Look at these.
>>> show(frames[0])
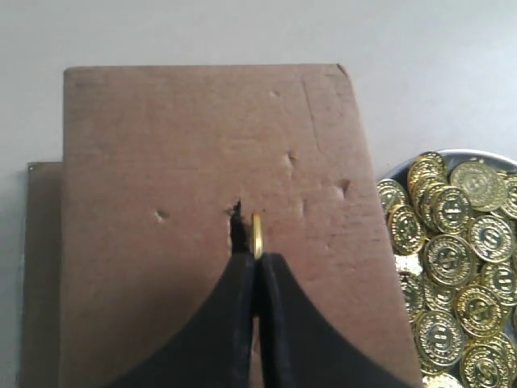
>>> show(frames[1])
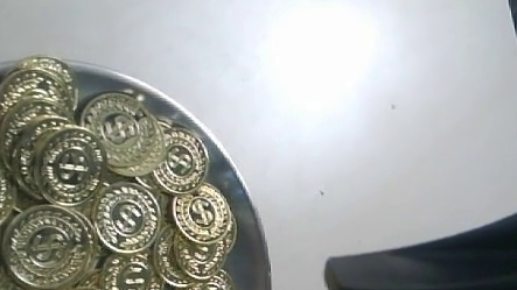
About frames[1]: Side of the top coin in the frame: left.
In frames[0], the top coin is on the right.
